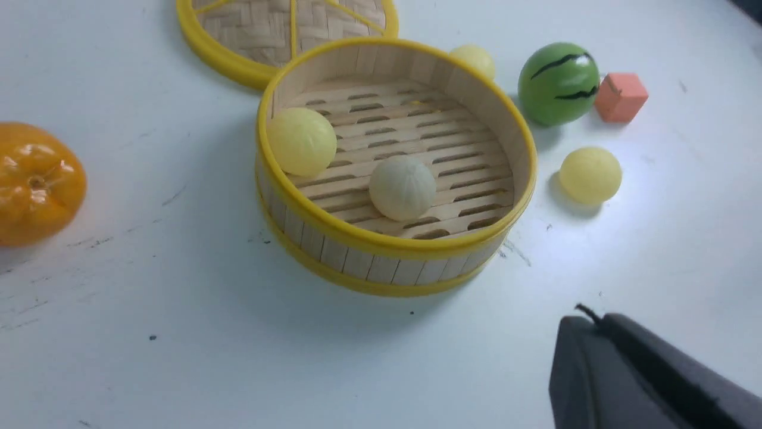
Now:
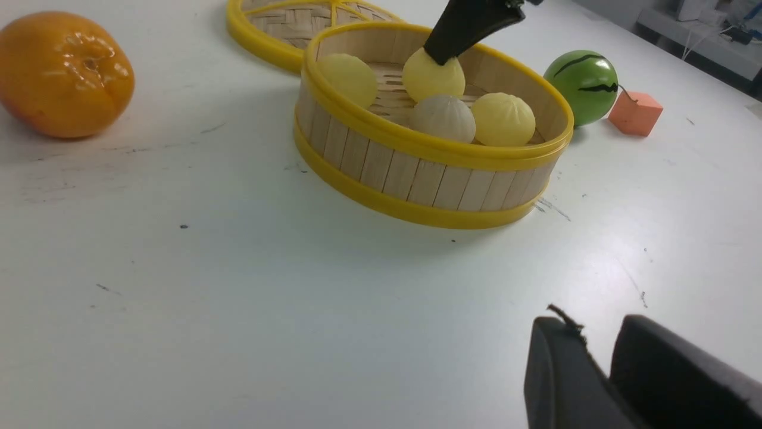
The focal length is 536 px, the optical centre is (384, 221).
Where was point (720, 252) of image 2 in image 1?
[676, 283]
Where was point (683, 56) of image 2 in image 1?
out of view
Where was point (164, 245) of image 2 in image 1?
[136, 364]
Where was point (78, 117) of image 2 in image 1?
[35, 233]
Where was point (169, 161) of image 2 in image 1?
[133, 250]
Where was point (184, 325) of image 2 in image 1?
out of view
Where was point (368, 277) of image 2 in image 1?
[327, 373]
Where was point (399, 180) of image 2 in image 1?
[357, 265]
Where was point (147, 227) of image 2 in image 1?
[119, 344]
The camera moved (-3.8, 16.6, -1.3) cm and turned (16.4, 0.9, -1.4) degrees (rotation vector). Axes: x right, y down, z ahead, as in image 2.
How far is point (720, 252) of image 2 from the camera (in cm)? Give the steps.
In image 1: (676, 283)
Lens distortion: small
Without the rotation = (676, 283) rotated by (-16.4, -0.9, 1.4) degrees = (684, 455)
Parallax in y = 455 - 252 = 203 px
Pixels from centre = 455 - 221 = 234 px
Depth = (focal length * move down - pixels from centre * move ahead) / parallax = (536 * 16.6 - 234 * (-1.3)) / 203 = (8897.6 - (-304.2)) / 203 = 9201.8 / 203 = 45.3 cm
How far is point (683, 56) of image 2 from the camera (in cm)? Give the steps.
In image 1: out of view, so can't triangulate
Depth by eye ~ 116.7 cm
